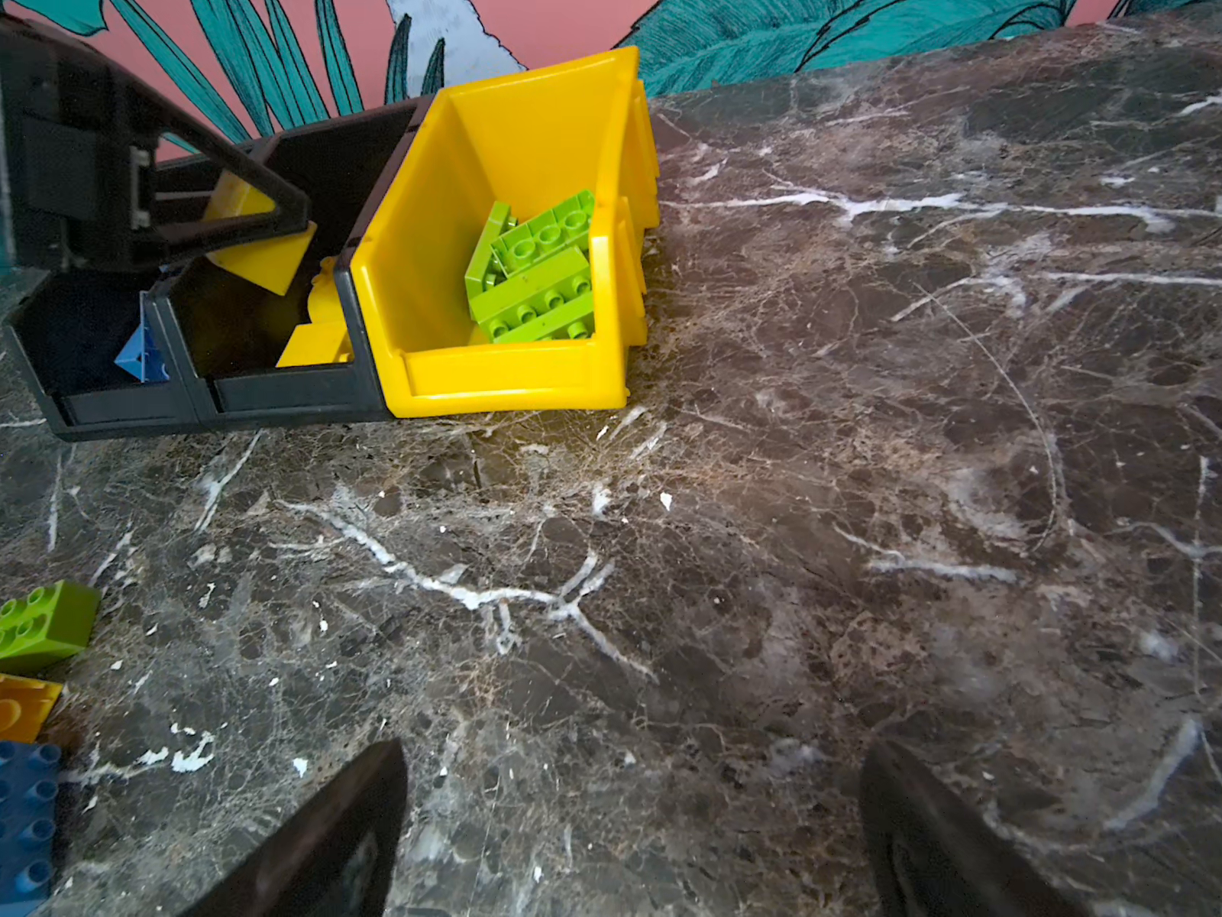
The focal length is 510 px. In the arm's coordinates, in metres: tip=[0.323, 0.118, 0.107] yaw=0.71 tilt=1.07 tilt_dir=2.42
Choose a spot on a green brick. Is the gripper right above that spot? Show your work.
Green brick: at (483, 272)
Where the gripper would land: (693, 800)
Offset right in the image ≈ -0.088 m
Offset up in the image ≈ 0.226 m
Image right, in the arm's axes = (cos(yaw), sin(yaw)) = (cos(0.71), sin(0.71)) = (0.758, 0.652)
Image up, in the arm's axes = (-sin(yaw), cos(yaw)) = (-0.652, 0.758)
Move = offset right × image right + offset up × image up = -0.088 × (0.758, 0.652) + 0.226 × (-0.652, 0.758) = (-0.214, 0.114) m
Goal = tip + move = (0.323, 0.118) + (-0.214, 0.114) = (0.109, 0.232) m
Length of the move = √((-0.214)² + 0.114²) = 0.242 m
Lined up (within 0.02 m)? 0.242 ≥ 0.02, so no
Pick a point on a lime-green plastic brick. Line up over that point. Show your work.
Lime-green plastic brick: at (20, 638)
Where the gripper would land: (693, 800)
Offset right in the image ≈ -0.325 m
Offset up in the image ≈ 0.070 m
Image right, in the arm's axes = (cos(yaw), sin(yaw)) = (cos(0.71), sin(0.71)) = (0.758, 0.652)
Image up, in the arm's axes = (-sin(yaw), cos(yaw)) = (-0.652, 0.758)
Move = offset right × image right + offset up × image up = -0.325 × (0.758, 0.652) + 0.070 × (-0.652, 0.758) = (-0.292, -0.159) m
Goal = tip + move = (0.323, 0.118) + (-0.292, -0.159) = (0.031, -0.041) m
Length of the move = √((-0.292)² + (-0.159)²) = 0.332 m
Lined up before the move (within 0.02 m)? 0.332 ≥ 0.02, so no
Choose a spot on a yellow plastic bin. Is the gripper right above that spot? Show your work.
Yellow plastic bin: at (539, 135)
Where the gripper would land: (693, 800)
Offset right in the image ≈ -0.058 m
Offset up in the image ≈ 0.312 m
Image right, in the arm's axes = (cos(yaw), sin(yaw)) = (cos(0.71), sin(0.71)) = (0.758, 0.652)
Image up, in the arm's axes = (-sin(yaw), cos(yaw)) = (-0.652, 0.758)
Move = offset right × image right + offset up × image up = -0.058 × (0.758, 0.652) + 0.312 × (-0.652, 0.758) = (-0.247, 0.199) m
Goal = tip + move = (0.323, 0.118) + (-0.247, 0.199) = (0.076, 0.317) m
Length of the move = √((-0.247)² + 0.199²) = 0.317 m
Lined up (within 0.02 m)? 0.317 ≥ 0.02, so no
